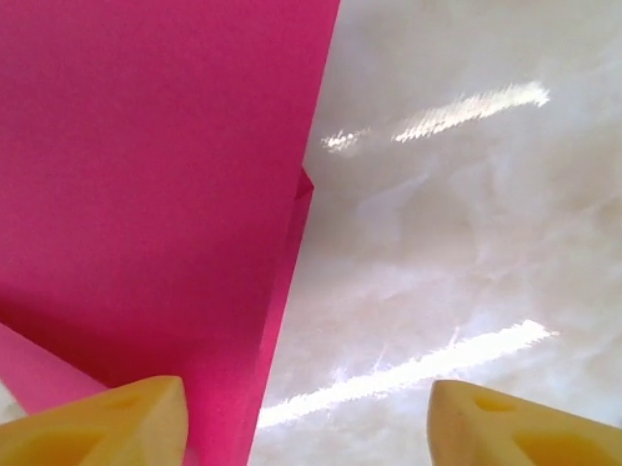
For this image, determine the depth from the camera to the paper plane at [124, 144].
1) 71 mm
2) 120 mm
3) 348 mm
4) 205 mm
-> 2
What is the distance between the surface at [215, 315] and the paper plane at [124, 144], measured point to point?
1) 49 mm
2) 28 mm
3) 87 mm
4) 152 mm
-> 1
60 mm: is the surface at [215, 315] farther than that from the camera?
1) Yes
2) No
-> 1
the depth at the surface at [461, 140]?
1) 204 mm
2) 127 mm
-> 2
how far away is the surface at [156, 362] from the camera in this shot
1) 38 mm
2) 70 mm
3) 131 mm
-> 3
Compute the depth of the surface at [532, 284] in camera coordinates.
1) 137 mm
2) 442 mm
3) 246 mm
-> 1
